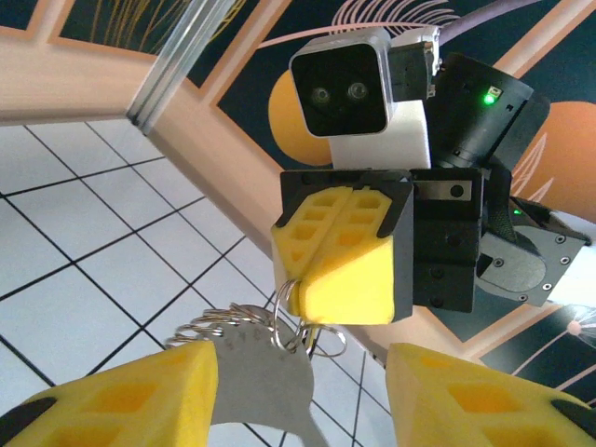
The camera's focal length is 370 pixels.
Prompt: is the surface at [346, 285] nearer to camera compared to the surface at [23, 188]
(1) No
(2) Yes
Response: 2

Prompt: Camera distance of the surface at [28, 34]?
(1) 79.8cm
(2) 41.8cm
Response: 2

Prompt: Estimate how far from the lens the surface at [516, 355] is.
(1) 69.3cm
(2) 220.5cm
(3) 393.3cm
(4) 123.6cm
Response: 1

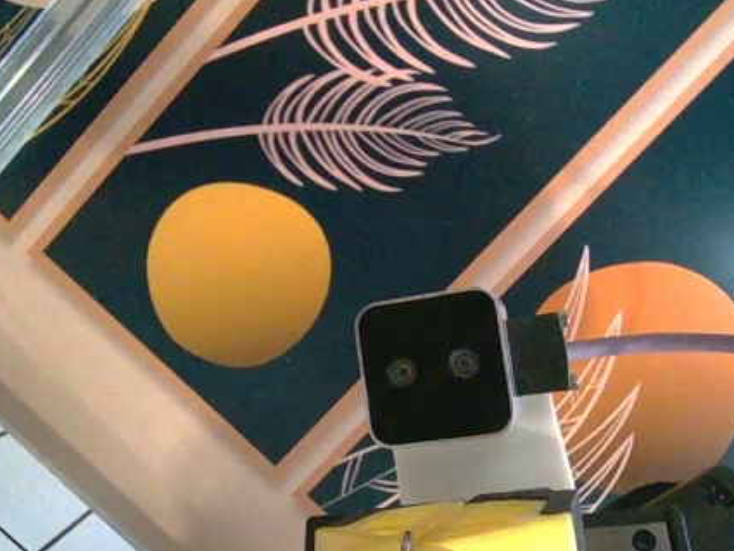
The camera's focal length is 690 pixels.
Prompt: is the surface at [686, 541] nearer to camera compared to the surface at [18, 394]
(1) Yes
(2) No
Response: 1

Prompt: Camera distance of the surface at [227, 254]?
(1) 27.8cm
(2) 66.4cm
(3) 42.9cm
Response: 2

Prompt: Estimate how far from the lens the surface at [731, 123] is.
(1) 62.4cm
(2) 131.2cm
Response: 1

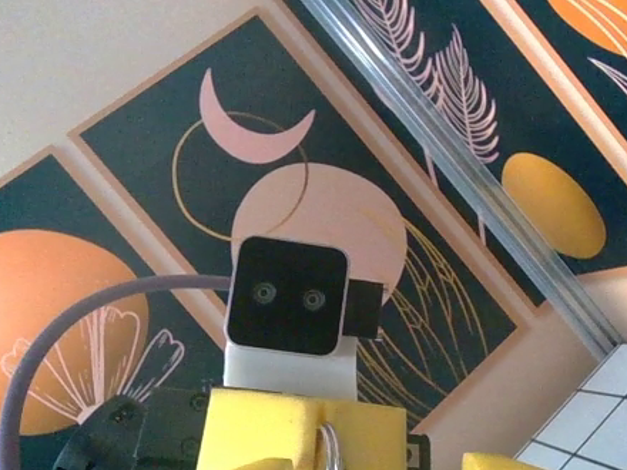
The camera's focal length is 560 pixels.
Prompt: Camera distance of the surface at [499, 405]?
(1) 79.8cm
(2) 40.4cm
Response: 1

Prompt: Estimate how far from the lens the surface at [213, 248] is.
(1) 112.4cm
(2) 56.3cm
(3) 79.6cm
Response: 3

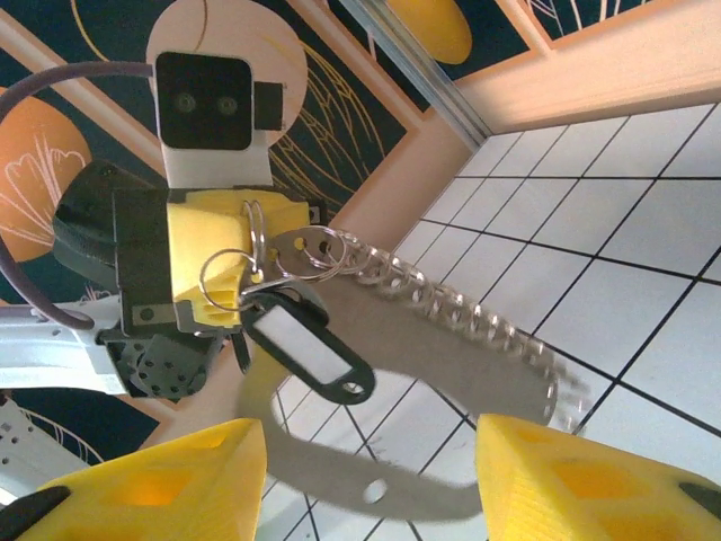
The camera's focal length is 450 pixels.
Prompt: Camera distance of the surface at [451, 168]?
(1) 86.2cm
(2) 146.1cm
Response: 1

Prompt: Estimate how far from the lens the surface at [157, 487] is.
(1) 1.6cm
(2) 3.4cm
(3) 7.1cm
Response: 3

